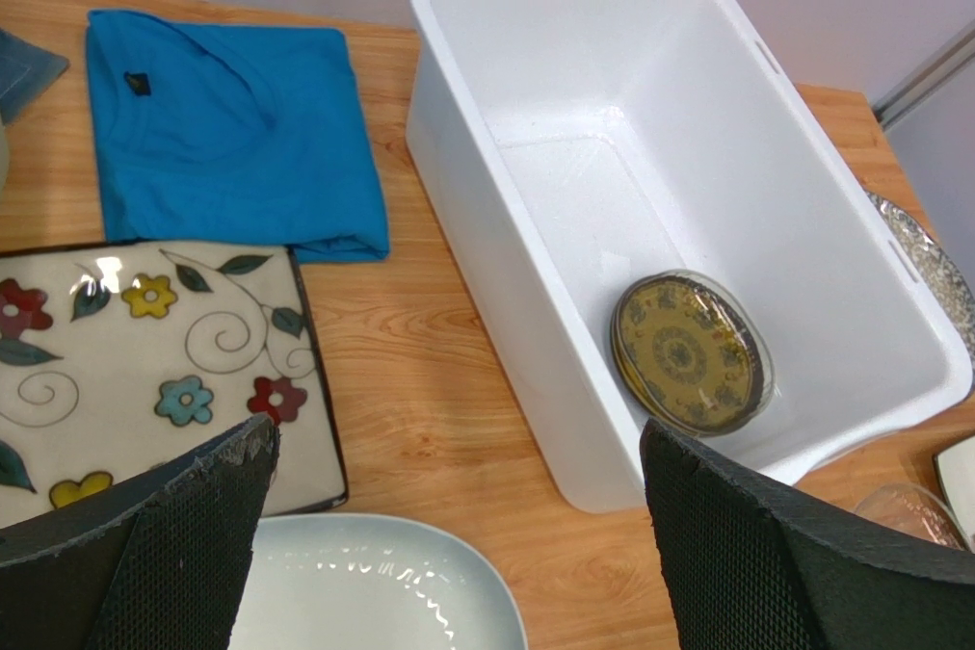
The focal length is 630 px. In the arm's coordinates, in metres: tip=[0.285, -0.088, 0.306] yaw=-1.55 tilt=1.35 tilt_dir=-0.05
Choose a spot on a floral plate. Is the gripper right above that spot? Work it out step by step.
Floral plate: pixel (123, 361)
Spot straight below the gripper: (327, 577)
Offset right in the picture: about -0.148 m
Offset up in the picture: about 0.130 m
Picture right, in the arm's axes = (cos(yaw), sin(yaw)) = (cos(-1.55), sin(-1.55)) = (0.021, -1.000)
Picture up, in the arm's axes = (-sin(yaw), cos(yaw)) = (1.000, 0.021)
Move = offset right * picture right + offset up * picture up = -0.148 * (0.021, -1.000) + 0.130 * (1.000, 0.021) = (0.127, 0.151) m
New position = tip + move = (0.285, -0.088) + (0.127, 0.151) = (0.412, 0.063) m
Length of the move = sqrt(0.127^2 + 0.151^2) = 0.197 m
Lined up (within 0.02 m)? 0.197 >= 0.02, so no
